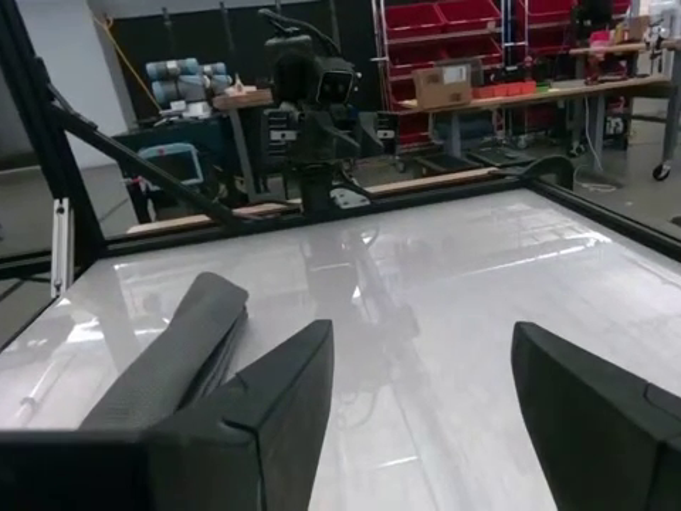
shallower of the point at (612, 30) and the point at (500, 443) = point at (500, 443)
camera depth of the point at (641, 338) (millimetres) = 366
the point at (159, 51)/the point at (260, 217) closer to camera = point at (260, 217)
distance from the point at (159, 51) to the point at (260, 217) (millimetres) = 3199
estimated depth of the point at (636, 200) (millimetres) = 2959
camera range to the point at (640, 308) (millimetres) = 404
